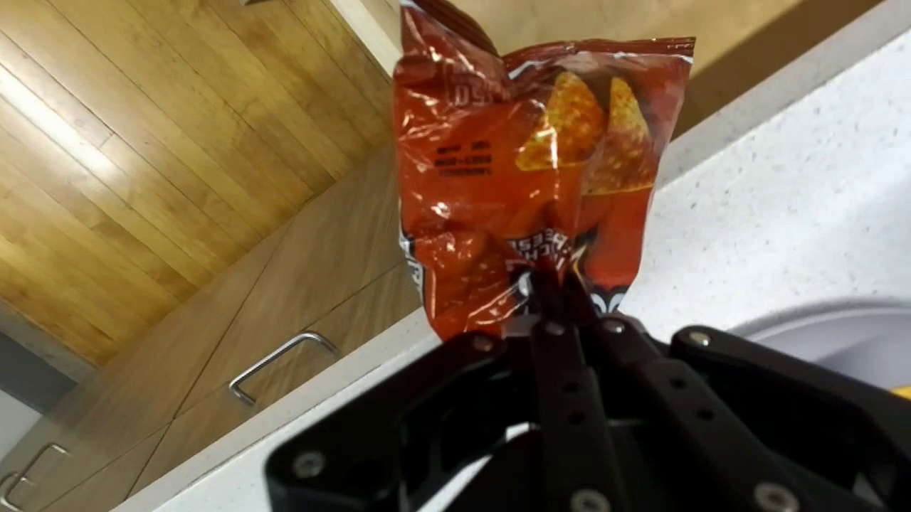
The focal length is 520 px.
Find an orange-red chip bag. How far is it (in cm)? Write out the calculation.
Position in the image: (536, 126)
Endpoints: (398, 162), (648, 201)
Apparent size = √((648 - 398)² + (201 - 162)²) = 253 px
True size ≈ 7.7 cm
Distance from the camera = focal length · true size / apparent size = 520 · 7.7 / 253 = 15.8 cm
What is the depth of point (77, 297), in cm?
126.9
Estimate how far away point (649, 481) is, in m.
0.08
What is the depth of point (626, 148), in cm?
15.3
